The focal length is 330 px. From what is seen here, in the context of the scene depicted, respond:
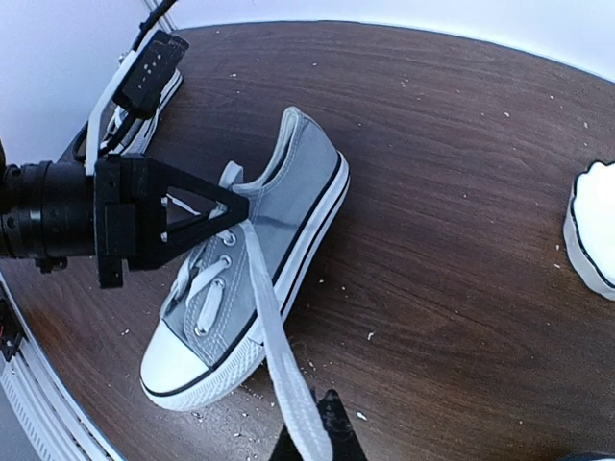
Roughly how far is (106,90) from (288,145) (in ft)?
0.46

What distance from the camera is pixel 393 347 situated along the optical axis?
25.3 centimetres

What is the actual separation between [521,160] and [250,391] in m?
0.36

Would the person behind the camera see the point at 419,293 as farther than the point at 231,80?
No

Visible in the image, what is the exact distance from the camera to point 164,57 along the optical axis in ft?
0.51

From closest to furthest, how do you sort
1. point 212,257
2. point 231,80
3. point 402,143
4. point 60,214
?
point 60,214, point 212,257, point 402,143, point 231,80

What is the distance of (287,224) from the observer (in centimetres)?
24.1

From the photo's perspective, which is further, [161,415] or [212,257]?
[161,415]

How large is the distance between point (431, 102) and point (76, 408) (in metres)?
0.58

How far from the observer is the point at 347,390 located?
0.807ft

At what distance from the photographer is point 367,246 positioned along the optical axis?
300 millimetres

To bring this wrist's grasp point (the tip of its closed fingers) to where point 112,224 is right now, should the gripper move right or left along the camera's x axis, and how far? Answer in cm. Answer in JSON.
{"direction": "left", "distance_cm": 9.9}

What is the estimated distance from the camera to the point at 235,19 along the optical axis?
2.049 ft

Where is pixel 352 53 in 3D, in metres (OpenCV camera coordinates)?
(0.060, -0.264, 0.442)

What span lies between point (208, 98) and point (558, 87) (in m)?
0.53

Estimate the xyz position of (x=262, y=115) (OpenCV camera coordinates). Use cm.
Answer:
(-6.7, -15.2, 42.0)

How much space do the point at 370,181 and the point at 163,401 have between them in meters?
0.28

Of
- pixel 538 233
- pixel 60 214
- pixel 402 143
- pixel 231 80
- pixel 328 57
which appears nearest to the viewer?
pixel 60 214

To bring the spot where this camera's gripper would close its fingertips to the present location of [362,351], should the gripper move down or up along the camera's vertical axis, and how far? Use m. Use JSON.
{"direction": "down", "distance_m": 0.048}

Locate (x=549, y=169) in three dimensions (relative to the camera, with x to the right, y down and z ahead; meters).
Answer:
(0.256, -0.064, 0.284)

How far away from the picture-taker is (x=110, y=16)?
22.65 inches

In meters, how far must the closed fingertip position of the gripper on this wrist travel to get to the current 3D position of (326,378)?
0.18

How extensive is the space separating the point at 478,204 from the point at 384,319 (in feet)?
0.47

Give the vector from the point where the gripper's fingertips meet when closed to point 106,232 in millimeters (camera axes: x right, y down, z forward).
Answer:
(-102, -52, 45)

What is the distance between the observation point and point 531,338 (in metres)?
0.22

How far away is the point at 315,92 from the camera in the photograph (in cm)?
41.5

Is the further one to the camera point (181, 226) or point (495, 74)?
point (495, 74)
